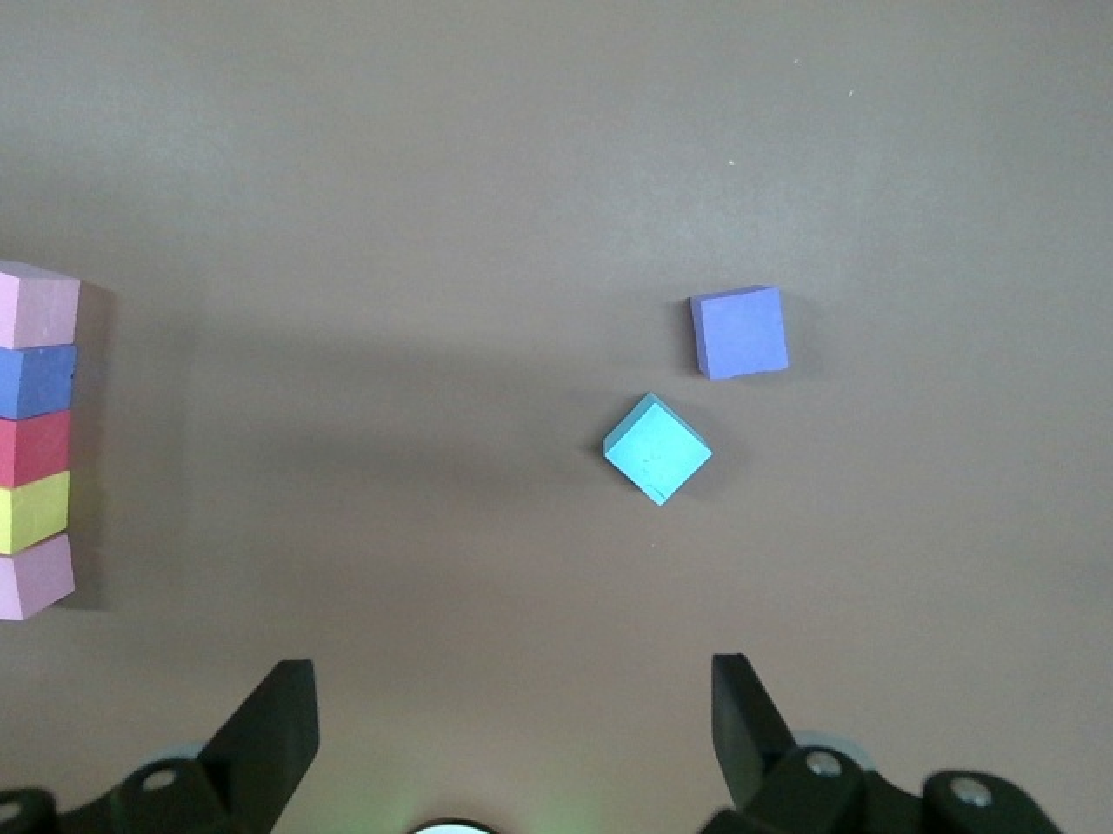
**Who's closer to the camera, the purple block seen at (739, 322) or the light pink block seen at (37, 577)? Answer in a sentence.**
The purple block sits closer.

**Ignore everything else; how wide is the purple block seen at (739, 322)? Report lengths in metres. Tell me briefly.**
Around 0.063 meters across.

